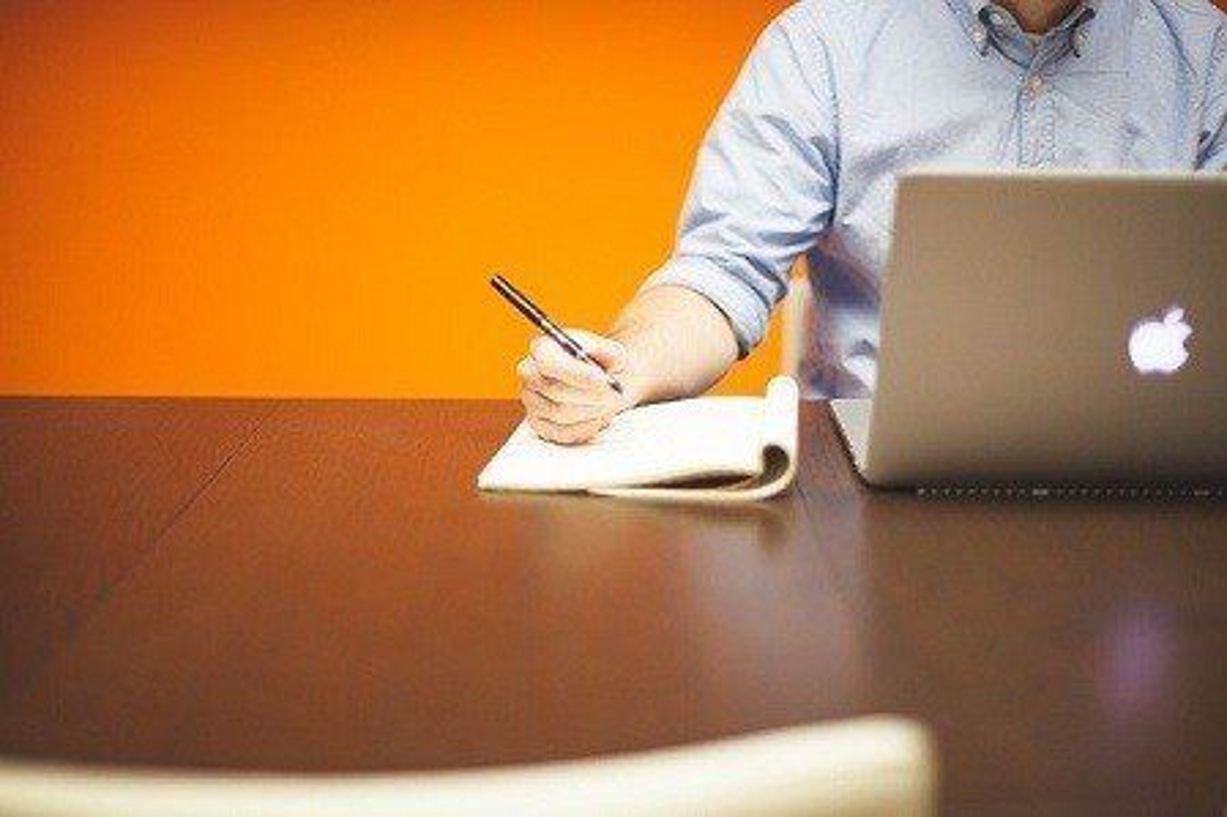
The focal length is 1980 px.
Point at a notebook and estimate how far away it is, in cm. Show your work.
Location: (668, 452)
Opposite edges: (479, 476), (796, 435)
Apparent span = sqrt((796 - 479)**2 + (476 - 435)**2) = 320 px
Real span ~ 22.8 cm
Distance = focal length * real span / apparent span = 1980 * 22.8 / 320 = 141.1 cm
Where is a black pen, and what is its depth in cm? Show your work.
Location: (547, 326)
Opposite edges: (490, 280), (621, 392)
Apparent span = sqrt((621 - 490)**2 + (392 - 280)**2) = 172 px
Real span ~ 13.2 cm
Distance = focal length * real span / apparent span = 1980 * 13.2 / 172 = 152.0 cm
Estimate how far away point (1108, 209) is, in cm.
127.4
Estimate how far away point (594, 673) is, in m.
1.09
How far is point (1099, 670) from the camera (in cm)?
110.8
